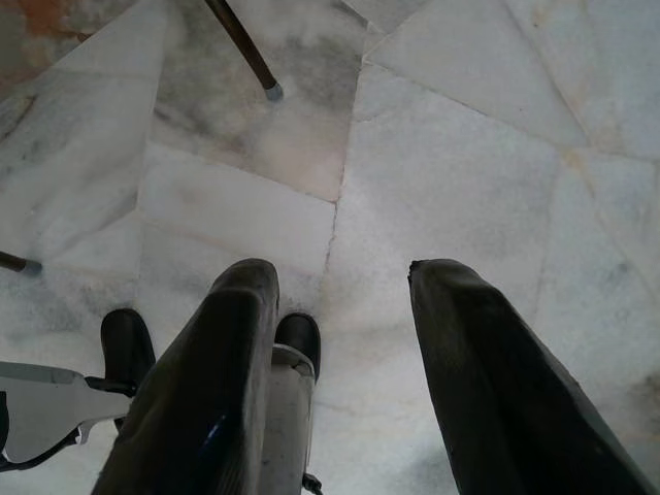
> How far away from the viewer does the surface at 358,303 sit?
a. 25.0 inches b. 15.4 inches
a. 25.0 inches
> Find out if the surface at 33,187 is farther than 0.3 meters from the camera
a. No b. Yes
b. Yes
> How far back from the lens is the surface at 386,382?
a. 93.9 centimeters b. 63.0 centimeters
b. 63.0 centimeters
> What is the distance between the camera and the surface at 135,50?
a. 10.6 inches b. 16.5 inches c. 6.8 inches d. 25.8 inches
d. 25.8 inches
